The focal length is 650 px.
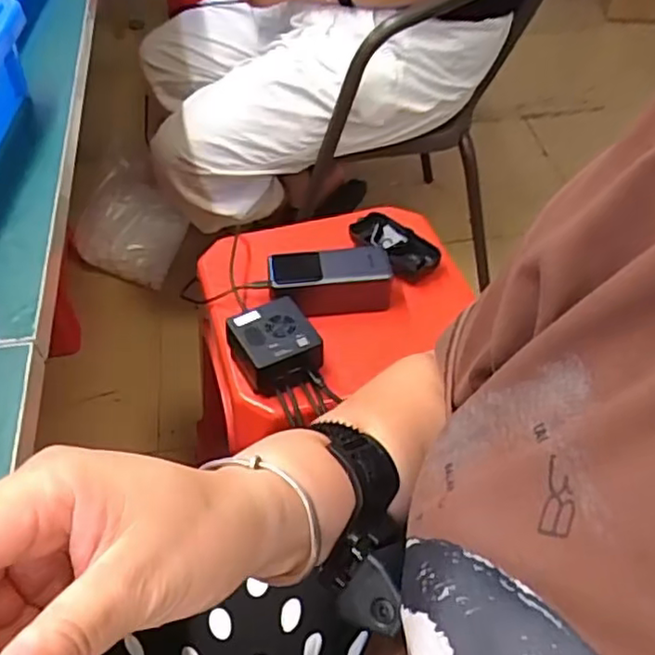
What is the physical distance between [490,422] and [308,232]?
62.5 cm

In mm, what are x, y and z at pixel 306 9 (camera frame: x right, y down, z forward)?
(-40, -473, 1065)

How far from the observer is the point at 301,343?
634 millimetres

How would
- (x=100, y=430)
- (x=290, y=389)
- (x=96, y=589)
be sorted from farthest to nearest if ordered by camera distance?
(x=100, y=430) → (x=290, y=389) → (x=96, y=589)

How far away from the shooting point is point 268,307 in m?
0.661

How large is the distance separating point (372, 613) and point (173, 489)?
0.112 m

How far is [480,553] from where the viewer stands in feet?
0.685

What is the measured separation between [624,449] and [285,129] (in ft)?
3.009

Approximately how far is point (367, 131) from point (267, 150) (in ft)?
0.516

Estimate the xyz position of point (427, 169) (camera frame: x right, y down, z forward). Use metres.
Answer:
(0.229, -0.368, 1.671)

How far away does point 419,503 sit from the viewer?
25.1cm

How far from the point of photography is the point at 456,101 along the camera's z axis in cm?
110.5

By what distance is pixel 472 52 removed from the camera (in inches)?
42.25

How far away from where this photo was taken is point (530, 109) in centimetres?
200.1

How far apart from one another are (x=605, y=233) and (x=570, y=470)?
79mm

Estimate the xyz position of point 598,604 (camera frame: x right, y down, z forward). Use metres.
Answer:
(0.076, 0.079, 0.186)

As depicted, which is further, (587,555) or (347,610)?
(347,610)

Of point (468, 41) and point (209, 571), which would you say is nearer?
point (209, 571)

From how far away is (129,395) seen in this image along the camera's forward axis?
124.9 centimetres

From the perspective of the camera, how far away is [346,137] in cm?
106.3

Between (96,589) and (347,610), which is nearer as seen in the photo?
(96,589)

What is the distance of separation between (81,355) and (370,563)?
1135 millimetres

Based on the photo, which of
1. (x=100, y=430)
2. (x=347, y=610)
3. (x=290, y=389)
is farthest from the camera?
(x=100, y=430)
